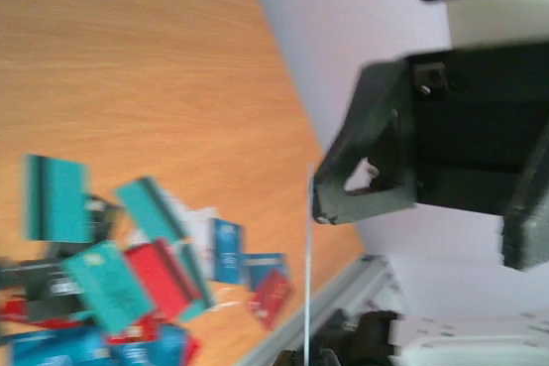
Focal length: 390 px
Input: Left or right: which way does the red credit card @ x=274, y=291 travel to reach the red stripe card @ x=165, y=281 in this shot?
Output: left
Input: Is the red stripe card @ x=165, y=281 narrow enough to be grasped by fingers that can open only to 0.02 m?
Output: no
